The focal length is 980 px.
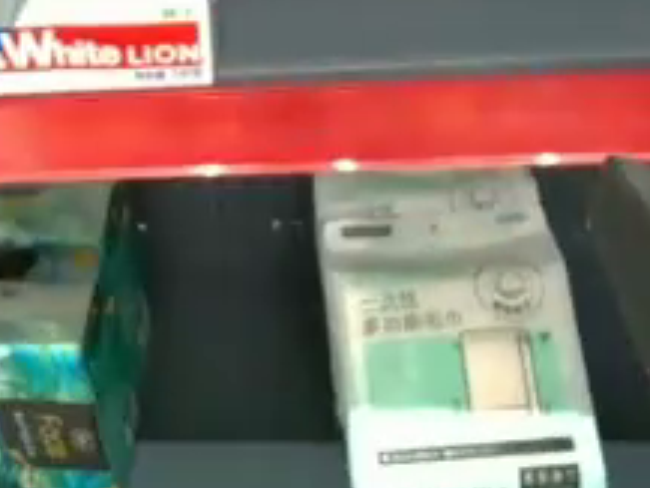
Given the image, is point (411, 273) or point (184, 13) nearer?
point (184, 13)

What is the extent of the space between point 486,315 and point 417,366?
6.5 centimetres

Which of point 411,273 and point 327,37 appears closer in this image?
point 327,37

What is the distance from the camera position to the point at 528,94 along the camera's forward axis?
1.407 ft

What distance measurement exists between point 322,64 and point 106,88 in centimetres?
9.4

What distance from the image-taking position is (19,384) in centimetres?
60.8

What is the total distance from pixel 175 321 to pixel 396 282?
222mm

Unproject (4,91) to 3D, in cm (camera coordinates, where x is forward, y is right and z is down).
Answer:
(41.8, -14.2, -6.8)

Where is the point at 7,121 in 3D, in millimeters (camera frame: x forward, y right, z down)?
(423, -142, -55)

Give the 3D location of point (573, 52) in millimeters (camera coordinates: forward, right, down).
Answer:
(428, 102, -80)

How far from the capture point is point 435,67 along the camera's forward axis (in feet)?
1.398

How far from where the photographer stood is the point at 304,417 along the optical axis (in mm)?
789

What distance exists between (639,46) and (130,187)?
1.617 ft

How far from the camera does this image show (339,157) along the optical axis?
1.441ft

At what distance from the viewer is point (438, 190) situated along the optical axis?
79.8 centimetres

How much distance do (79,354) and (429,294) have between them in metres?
0.274

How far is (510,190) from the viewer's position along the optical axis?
80.4 centimetres

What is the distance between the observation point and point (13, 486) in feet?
2.261

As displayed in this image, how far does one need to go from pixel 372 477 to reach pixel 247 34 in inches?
14.50

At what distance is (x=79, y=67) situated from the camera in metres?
0.411
